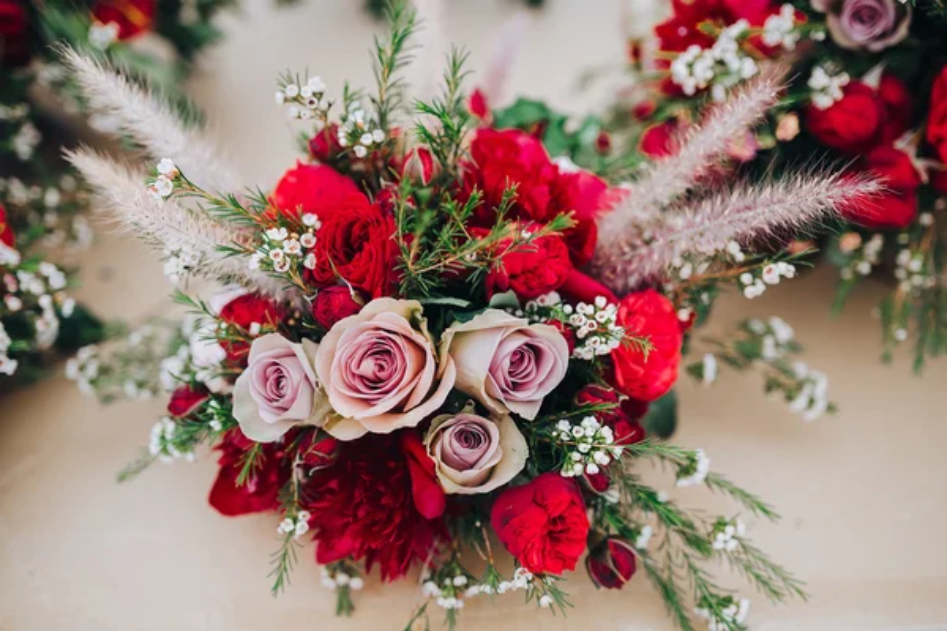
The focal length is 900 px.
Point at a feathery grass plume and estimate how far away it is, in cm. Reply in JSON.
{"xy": [726, 223], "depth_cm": 40.7}
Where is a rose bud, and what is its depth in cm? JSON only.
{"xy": [505, 362], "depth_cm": 37.6}
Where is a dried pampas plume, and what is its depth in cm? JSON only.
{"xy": [171, 224], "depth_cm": 38.0}
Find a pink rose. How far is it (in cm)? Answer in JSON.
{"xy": [382, 369], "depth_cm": 37.4}
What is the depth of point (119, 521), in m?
0.48
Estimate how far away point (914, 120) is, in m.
0.50
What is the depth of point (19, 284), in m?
0.48
